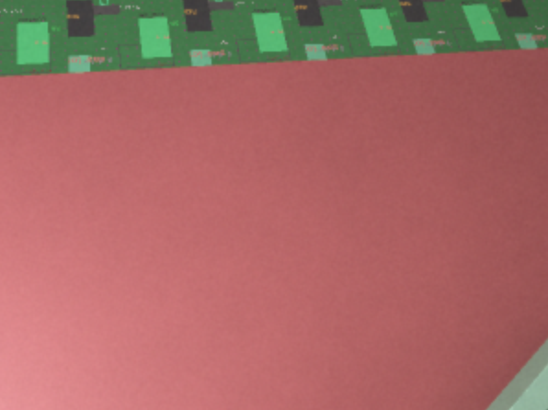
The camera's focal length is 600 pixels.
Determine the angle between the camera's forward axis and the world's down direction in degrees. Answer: 29
